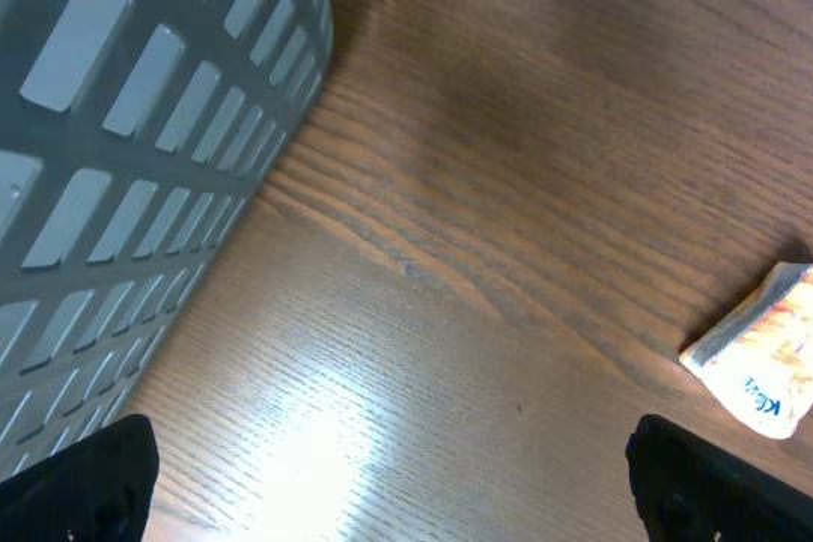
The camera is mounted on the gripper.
From the fingertips, the distance to the crinkled snack bag at (x=786, y=344) comes to twenty-three centimetres.
The along-axis distance from the fingertips to the grey slatted basket at (x=104, y=113) works out to five centimetres.
To face the grey slatted basket at (x=104, y=113) head-on, the hand should translate seven centimetres to the left and six centimetres up.
